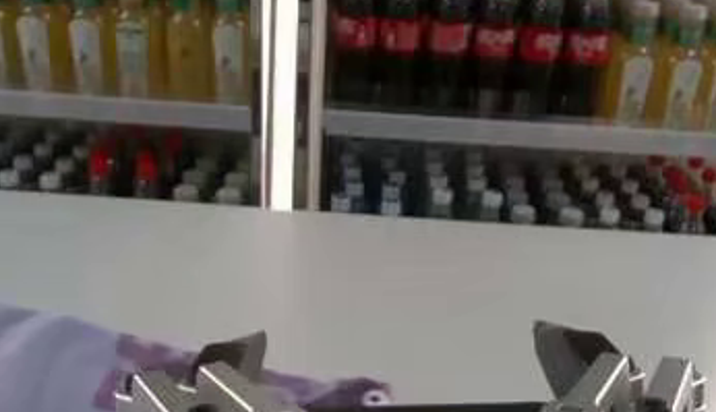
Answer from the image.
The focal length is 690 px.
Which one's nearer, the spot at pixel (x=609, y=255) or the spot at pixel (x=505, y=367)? That would be the spot at pixel (x=505, y=367).
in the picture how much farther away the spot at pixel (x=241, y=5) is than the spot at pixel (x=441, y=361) Estimated 642 mm.
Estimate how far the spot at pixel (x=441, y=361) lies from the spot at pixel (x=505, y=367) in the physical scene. Somewhere around 36 mm.
